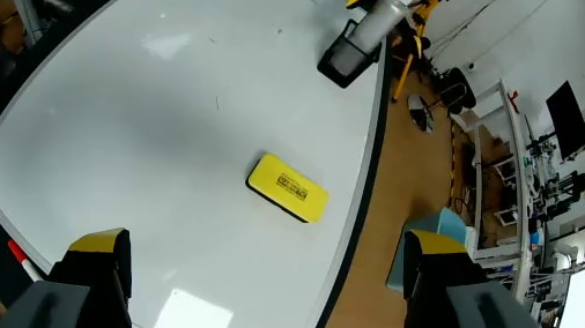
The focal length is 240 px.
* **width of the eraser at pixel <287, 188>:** 5 cm
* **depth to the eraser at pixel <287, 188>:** 31 cm
